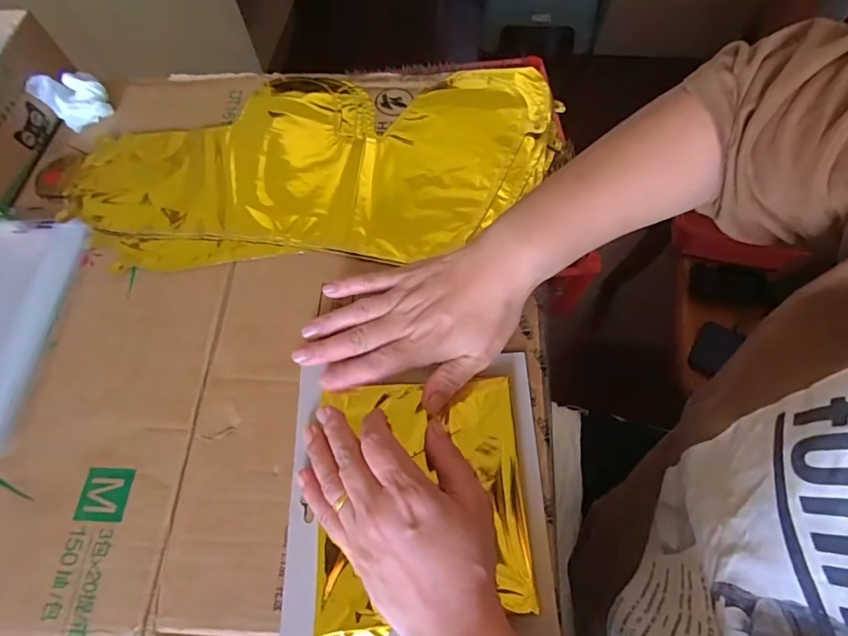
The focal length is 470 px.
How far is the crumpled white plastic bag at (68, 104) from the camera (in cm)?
44.7
